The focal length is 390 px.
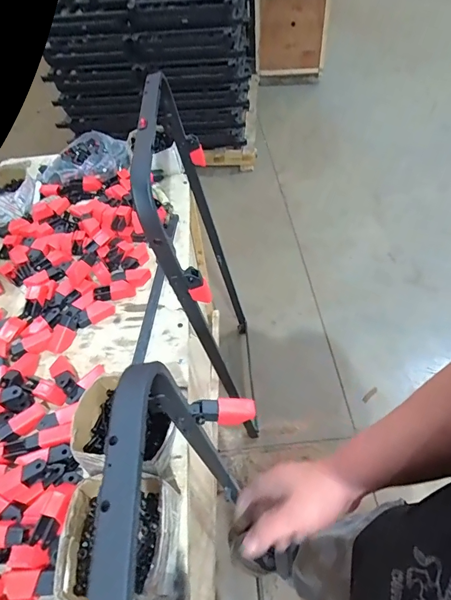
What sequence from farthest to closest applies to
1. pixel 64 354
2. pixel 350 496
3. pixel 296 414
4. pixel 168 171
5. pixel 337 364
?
pixel 337 364
pixel 296 414
pixel 168 171
pixel 64 354
pixel 350 496

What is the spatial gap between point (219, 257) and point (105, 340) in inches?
28.21

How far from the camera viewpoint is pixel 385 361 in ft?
5.494

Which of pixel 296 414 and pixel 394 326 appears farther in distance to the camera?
pixel 394 326

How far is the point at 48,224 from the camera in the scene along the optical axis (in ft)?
3.473

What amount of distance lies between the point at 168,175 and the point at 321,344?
1.055m

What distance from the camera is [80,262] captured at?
898 millimetres

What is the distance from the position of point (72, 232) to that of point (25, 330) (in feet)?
1.069

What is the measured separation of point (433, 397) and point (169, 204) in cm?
91.7

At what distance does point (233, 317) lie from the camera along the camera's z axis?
1874mm

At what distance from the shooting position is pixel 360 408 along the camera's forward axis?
150.0cm

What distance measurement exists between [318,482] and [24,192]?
1127 mm

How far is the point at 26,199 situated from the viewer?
1157 mm

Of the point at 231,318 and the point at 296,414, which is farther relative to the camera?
the point at 231,318

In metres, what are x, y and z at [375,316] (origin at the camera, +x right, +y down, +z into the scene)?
(0.748, 0.083, 1.925)

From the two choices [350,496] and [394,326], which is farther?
[394,326]

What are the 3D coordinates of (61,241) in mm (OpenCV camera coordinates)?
(-429, -153, 1010)

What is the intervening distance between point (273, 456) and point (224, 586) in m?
0.409

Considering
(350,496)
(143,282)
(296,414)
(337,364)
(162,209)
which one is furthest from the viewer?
(337,364)

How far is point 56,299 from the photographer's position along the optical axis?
87.5 cm

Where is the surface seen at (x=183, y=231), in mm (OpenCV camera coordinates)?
(-116, -189, 1069)

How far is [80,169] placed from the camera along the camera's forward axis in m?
1.234

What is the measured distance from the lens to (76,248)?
1.003 metres
